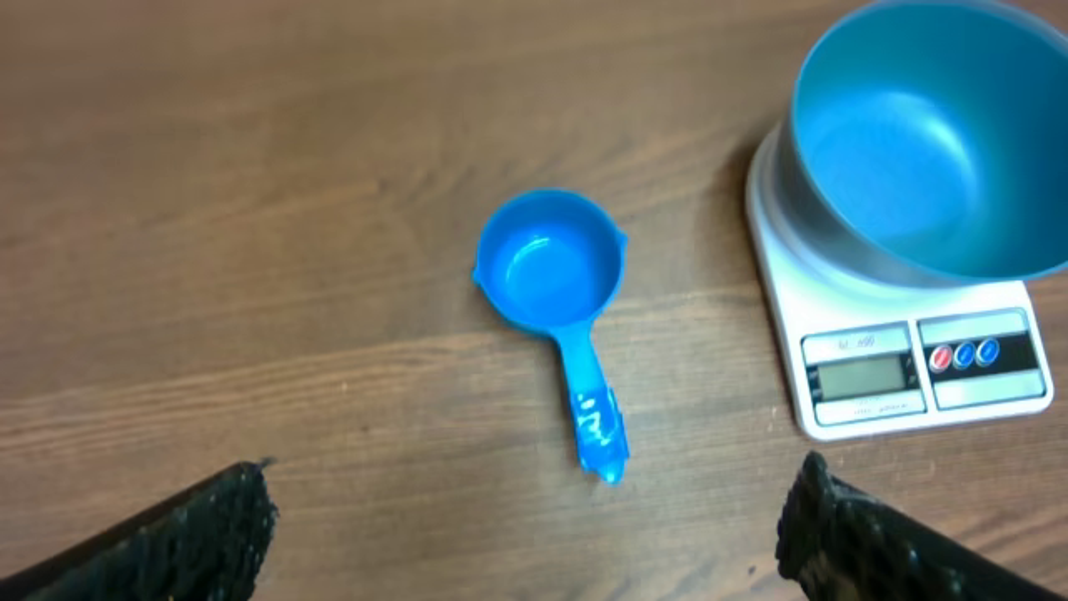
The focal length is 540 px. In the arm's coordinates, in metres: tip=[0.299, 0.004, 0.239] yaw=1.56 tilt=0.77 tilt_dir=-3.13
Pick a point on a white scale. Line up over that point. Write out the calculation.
White scale: pixel (910, 358)
Where the gripper would land: (541, 480)
Gap right in the picture ≈ 0.223 m
Gap up in the picture ≈ 0.071 m
Picture right, in the arm's axes = (cos(yaw), sin(yaw)) = (cos(1.56), sin(1.56)) = (0.011, 1.000)
Picture up, in the arm's axes = (-sin(yaw), cos(yaw)) = (-1.000, 0.011)
Move = gap right × picture right + gap up × picture up = 0.223 × (0.011, 1.000) + 0.071 × (-1.000, 0.011) = (-0.069, 0.224) m
Target = tip + move = (0.299, 0.004) + (-0.069, 0.224) = (0.230, 0.228) m
Length of the move = √((-0.069)² + 0.224²) = 0.234 m
Lined up before the move (within 0.02 m)? 0.234 ≥ 0.02, so no
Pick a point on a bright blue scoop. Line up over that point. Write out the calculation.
Bright blue scoop: pixel (554, 242)
Where the gripper would land: (541, 480)
Gap right in the picture ≈ 0.008 m
Gap up in the picture ≈ 0.152 m
Picture right, in the arm's axes = (cos(yaw), sin(yaw)) = (cos(1.56), sin(1.56)) = (0.011, 1.000)
Picture up, in the arm's axes = (-sin(yaw), cos(yaw)) = (-1.000, 0.011)
Move = gap right × picture right + gap up × picture up = 0.008 × (0.011, 1.000) + 0.152 × (-1.000, 0.011) = (-0.152, 0.010) m
Target = tip + move = (0.299, 0.004) + (-0.152, 0.010) = (0.147, 0.014) m
Length of the move = √((-0.152)² + 0.010²) = 0.152 m
Lined up before the move (within 0.02 m)? 0.152 ≥ 0.02, so no
